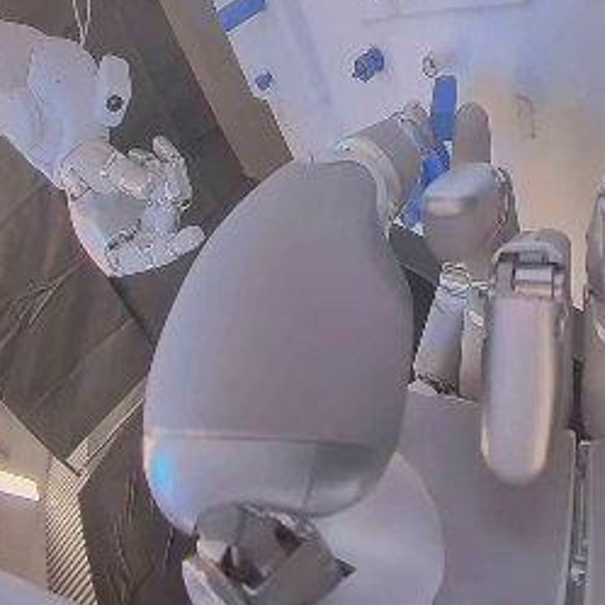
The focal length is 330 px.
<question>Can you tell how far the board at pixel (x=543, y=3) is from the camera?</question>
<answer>Depth: 0.077 m.</answer>
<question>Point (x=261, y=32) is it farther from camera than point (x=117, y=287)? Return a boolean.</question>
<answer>False</answer>
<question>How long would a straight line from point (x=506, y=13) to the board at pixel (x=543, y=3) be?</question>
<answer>Around 0.018 m, point to point.</answer>
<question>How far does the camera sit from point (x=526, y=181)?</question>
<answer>0.142 m.</answer>
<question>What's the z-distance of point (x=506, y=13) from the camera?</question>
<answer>Roughly 0.092 m from the viewpoint.</answer>
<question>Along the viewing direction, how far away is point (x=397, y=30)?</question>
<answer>Estimated at 0.148 m.</answer>
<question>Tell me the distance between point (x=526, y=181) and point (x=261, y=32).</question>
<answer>roughly 0.238 m</answer>
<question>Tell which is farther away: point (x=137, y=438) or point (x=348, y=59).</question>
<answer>The more distant is point (x=137, y=438).</answer>
